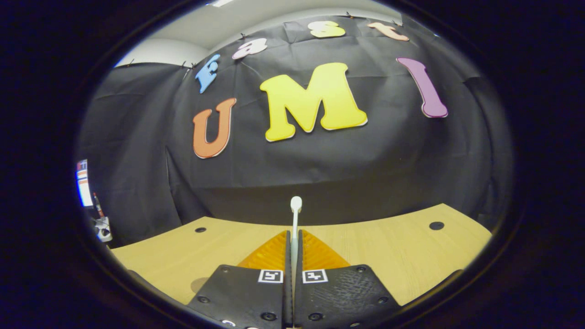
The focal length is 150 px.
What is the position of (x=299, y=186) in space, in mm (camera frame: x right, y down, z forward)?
(15, 65, 475)

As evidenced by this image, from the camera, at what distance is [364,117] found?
38.9 cm

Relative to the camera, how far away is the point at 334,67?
0.404 meters

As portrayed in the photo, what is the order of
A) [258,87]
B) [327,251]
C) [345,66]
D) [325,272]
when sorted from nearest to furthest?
[325,272]
[327,251]
[345,66]
[258,87]

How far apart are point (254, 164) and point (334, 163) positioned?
0.920 feet

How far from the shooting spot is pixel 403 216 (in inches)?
14.89

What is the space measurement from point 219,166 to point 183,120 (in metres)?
0.491

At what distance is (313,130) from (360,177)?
0.733ft

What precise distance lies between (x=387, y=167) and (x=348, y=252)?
11.71 inches

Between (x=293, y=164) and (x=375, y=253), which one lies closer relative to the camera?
(x=375, y=253)

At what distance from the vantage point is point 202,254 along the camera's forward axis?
30.9cm

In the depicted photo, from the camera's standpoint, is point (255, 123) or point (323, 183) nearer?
point (323, 183)

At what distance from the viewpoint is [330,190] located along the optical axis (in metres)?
0.448

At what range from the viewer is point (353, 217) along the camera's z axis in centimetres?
44.0

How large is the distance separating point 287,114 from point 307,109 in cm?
7.2

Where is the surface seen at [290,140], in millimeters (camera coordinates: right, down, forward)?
(-12, -105, 479)

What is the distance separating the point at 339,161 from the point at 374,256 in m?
0.322

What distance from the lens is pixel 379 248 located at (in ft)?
0.884

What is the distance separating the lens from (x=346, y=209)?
443 mm

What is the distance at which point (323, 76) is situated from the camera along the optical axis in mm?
421

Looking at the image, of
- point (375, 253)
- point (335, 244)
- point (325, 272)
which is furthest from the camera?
point (335, 244)

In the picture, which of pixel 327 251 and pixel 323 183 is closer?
pixel 327 251

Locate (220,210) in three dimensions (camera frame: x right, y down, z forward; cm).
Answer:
(-35.3, 22.7, 60.2)
